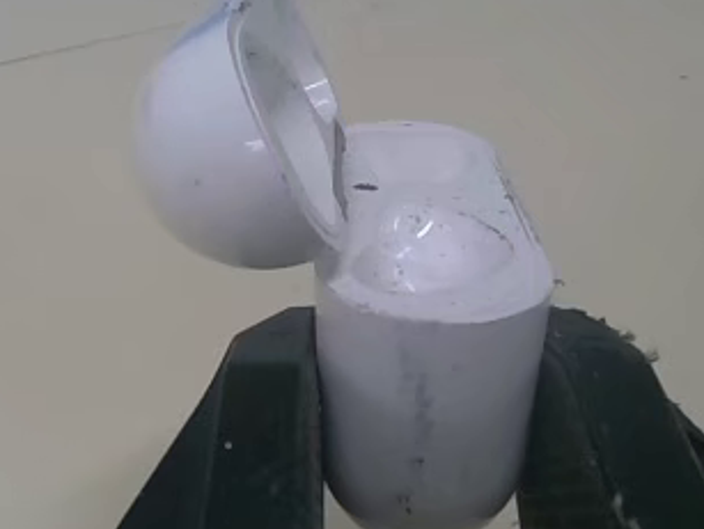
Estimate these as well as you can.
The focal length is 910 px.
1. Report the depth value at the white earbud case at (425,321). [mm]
approximately 71 mm
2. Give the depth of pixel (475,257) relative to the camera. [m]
approximately 0.077 m
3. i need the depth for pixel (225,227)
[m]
approximately 0.074 m
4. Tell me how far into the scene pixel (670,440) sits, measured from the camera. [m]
approximately 0.069 m
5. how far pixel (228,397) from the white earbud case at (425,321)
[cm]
approximately 1.7 cm
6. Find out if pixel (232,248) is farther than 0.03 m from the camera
yes
